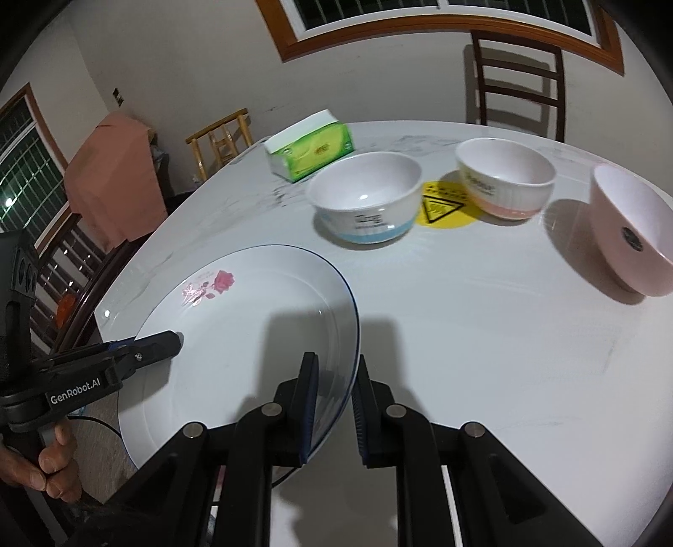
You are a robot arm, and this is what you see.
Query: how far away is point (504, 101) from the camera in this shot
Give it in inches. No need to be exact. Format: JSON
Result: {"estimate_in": 25}
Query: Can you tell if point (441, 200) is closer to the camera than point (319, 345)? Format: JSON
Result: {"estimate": false}
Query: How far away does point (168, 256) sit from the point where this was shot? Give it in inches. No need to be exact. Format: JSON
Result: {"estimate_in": 16}
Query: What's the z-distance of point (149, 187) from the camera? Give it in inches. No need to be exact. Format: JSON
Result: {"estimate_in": 63}
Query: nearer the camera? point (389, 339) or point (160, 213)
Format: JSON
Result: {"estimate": "point (389, 339)"}
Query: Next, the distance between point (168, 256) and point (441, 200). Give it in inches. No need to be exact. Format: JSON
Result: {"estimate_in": 17}
